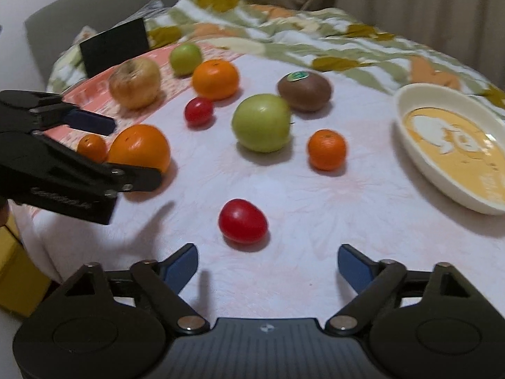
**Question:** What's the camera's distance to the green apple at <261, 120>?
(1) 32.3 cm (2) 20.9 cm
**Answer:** 2

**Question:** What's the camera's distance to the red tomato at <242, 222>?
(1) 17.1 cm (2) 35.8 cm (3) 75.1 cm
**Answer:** 1

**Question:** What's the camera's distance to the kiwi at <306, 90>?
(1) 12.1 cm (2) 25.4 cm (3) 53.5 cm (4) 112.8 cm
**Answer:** 2

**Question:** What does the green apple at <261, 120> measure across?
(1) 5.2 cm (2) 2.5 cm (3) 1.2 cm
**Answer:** 1

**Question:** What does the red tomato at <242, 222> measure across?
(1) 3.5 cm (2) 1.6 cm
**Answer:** 1

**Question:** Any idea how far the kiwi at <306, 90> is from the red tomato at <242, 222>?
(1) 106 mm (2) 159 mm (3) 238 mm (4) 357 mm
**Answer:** 2

